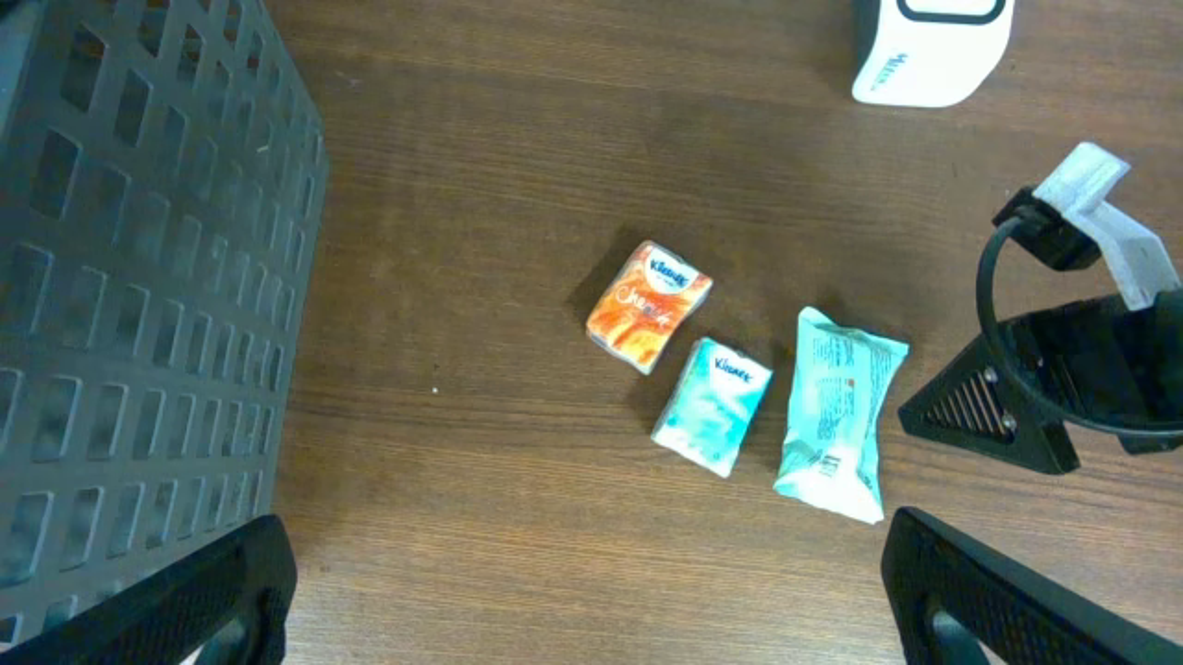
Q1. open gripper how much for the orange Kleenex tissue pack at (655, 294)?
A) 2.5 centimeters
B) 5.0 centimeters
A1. B)

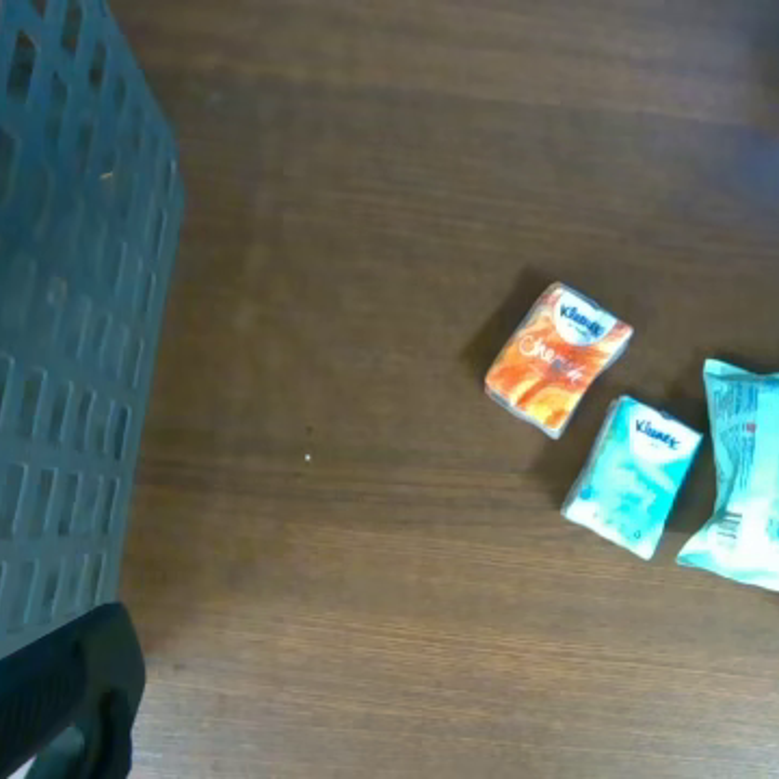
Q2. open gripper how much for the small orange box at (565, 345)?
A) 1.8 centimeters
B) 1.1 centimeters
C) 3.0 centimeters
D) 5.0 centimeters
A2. D)

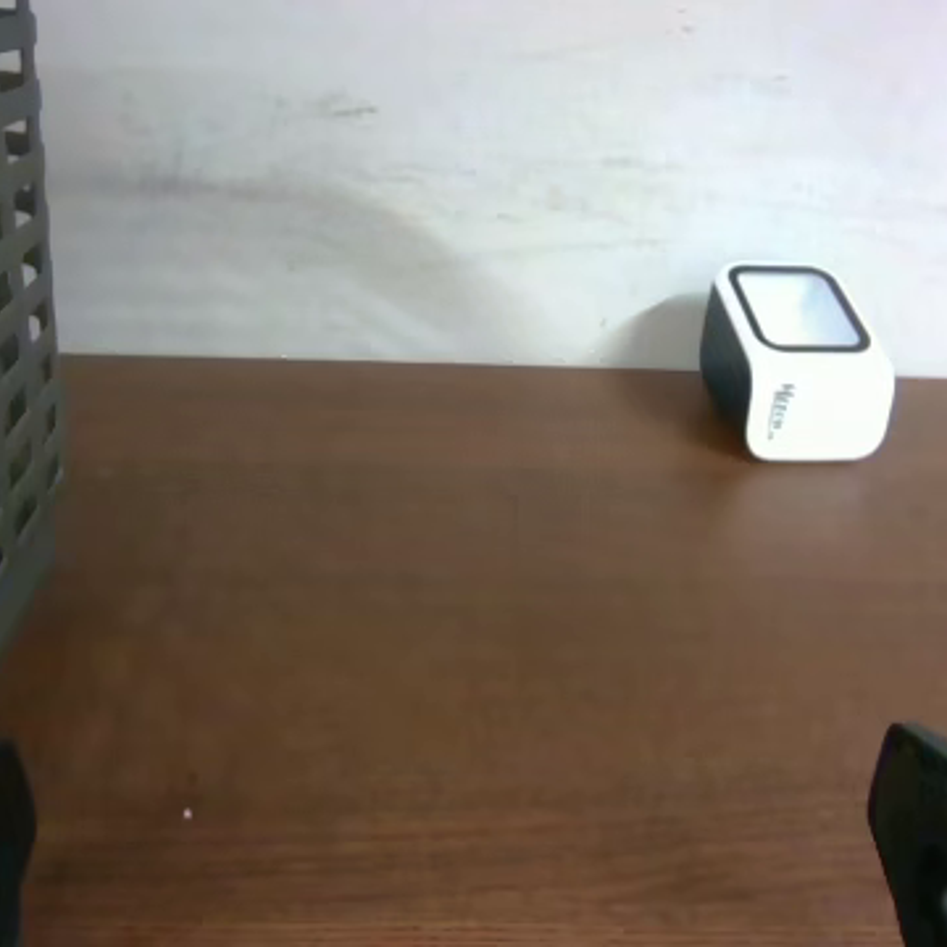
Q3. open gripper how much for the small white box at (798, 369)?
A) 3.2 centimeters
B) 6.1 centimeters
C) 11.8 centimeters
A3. C)

